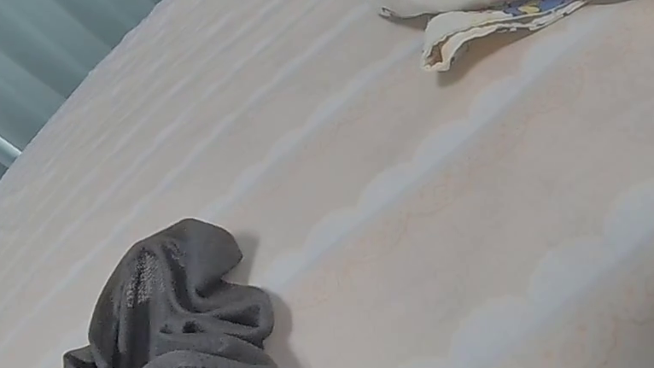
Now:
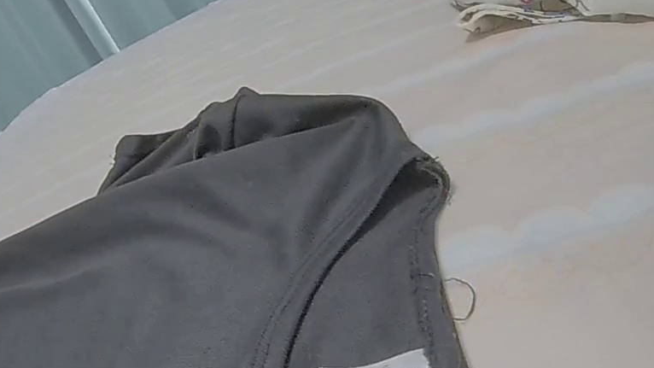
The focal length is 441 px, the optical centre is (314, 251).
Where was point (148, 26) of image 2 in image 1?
[39, 115]
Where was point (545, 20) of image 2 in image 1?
[544, 18]
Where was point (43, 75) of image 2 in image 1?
out of view
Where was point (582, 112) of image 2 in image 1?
out of view
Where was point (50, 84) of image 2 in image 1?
out of view
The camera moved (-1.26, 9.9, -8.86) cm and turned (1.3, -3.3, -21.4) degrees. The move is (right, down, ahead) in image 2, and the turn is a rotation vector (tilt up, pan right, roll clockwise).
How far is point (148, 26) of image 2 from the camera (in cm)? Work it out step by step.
Same point in image 1: (39, 115)
Lens distortion: too large to triangulate
Depth ≈ 135.4 cm
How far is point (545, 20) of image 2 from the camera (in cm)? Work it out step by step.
Same point in image 1: (544, 18)
Lens distortion: too large to triangulate
Depth ≈ 24.9 cm
